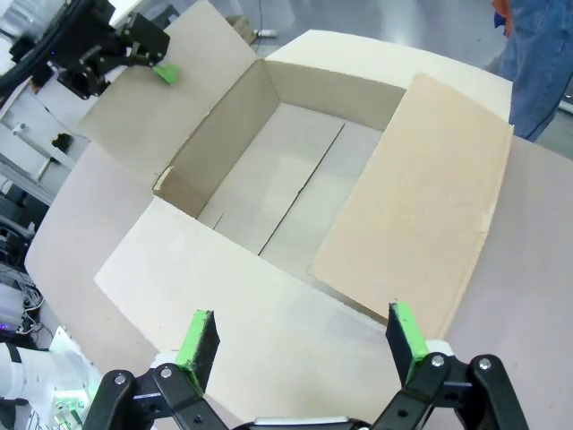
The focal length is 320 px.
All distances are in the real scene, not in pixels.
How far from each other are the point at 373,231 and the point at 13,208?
8.199 ft

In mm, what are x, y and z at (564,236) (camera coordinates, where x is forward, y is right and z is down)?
(304, 353, 19)

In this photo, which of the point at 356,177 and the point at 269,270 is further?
the point at 356,177

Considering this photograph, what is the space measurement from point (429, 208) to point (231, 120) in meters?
0.305

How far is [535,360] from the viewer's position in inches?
10.42

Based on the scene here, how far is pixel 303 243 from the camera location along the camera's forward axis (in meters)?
0.401

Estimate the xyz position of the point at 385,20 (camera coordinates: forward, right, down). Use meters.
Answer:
(1.797, 0.652, -1.346)

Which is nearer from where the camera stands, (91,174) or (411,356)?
(411,356)

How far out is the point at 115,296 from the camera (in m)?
0.320

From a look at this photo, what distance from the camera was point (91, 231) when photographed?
1.725ft

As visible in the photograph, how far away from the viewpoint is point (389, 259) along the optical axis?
243mm

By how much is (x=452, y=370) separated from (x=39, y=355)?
2.350ft

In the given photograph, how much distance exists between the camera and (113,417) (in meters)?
0.070

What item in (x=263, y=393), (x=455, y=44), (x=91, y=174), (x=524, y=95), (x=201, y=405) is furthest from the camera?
(x=455, y=44)

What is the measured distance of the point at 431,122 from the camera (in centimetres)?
27.5

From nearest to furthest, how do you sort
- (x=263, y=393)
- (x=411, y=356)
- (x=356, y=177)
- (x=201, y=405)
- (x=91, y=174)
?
(x=201, y=405), (x=411, y=356), (x=263, y=393), (x=356, y=177), (x=91, y=174)

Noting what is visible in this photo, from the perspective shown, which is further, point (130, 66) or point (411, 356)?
point (130, 66)

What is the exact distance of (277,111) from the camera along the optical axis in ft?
1.667

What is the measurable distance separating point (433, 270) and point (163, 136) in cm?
33.6

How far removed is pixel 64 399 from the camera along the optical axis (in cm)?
47.5

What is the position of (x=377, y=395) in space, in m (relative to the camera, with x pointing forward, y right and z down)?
(0.222, 0.070, 0.135)

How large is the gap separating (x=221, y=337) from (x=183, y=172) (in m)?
0.230

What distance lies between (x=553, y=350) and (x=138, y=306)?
47.0 centimetres
